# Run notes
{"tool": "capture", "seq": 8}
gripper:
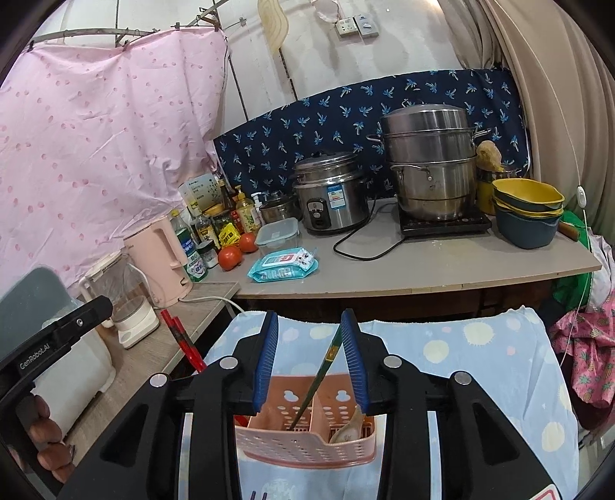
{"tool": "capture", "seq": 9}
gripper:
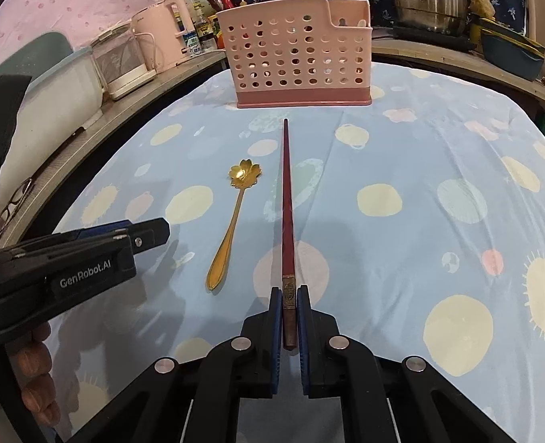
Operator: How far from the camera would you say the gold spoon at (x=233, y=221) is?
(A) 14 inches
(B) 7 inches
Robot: (B)
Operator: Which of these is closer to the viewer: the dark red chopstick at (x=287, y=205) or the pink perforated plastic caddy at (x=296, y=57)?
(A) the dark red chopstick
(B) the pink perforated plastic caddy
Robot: (A)
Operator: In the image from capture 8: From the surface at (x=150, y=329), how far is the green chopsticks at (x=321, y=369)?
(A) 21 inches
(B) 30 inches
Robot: (A)
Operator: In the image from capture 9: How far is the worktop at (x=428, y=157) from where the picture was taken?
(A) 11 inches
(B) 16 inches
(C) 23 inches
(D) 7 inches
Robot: (D)
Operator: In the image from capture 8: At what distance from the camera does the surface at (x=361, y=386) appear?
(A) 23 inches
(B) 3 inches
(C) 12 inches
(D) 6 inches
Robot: (B)
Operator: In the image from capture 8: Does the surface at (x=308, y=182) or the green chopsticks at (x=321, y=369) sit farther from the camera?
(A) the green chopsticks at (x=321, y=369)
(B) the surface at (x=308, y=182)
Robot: (B)
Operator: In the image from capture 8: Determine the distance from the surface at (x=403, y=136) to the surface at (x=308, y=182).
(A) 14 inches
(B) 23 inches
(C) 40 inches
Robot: (A)
